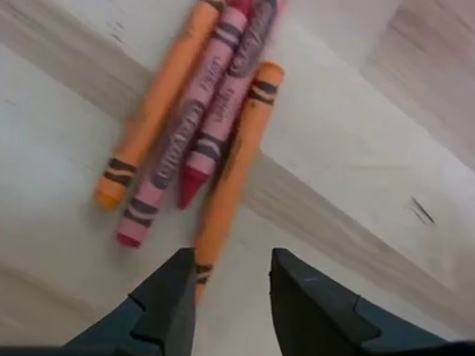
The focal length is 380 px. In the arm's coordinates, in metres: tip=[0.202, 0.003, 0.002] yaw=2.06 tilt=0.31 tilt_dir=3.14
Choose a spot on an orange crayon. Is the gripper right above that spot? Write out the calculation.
Orange crayon: pixel (221, 212)
Going straight down, the gripper lands at: (226, 256)
Offset right in the picture ≈ -0.003 m
Offset up in the picture ≈ 0.016 m
Picture right, in the arm's axes = (cos(yaw), sin(yaw)) = (cos(2.06), sin(2.06)) = (-0.470, 0.883)
Picture up, in the arm's axes = (-sin(yaw), cos(yaw)) = (-0.883, -0.470)
Move = offset right × picture right + offset up × picture up = -0.003 × (-0.470, 0.883) + 0.016 × (-0.883, -0.470) = (-0.013, -0.010) m
Target = tip + move = (0.202, 0.003) + (-0.013, -0.010) = (0.189, -0.007) m
Distance to move = √((-0.013)² + (-0.010)²) = 0.016 m
Lined up (within 0.02 m)? 0.016 < 0.02, so yes
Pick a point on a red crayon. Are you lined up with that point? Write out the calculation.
Red crayon: pixel (141, 212)
Going straight down, the gripper lands at: (226, 256)
Offset right in the picture ≈ -0.028 m
Offset up in the picture ≈ 0.016 m
Picture right, in the arm's axes = (cos(yaw), sin(yaw)) = (cos(2.06), sin(2.06)) = (-0.470, 0.883)
Picture up, in the arm's axes = (-sin(yaw), cos(yaw)) = (-0.883, -0.470)
Move = offset right × picture right + offset up × picture up = -0.028 × (-0.470, 0.883) + 0.016 × (-0.883, -0.470) = (-0.001, -0.032) m
Target = tip + move = (0.202, 0.003) + (-0.001, -0.032) = (0.201, -0.029) m
Distance to move = √((-0.001)² + (-0.032)²) = 0.032 m
Lined up (within 0.02 m)? 0.032 ≥ 0.02, so no
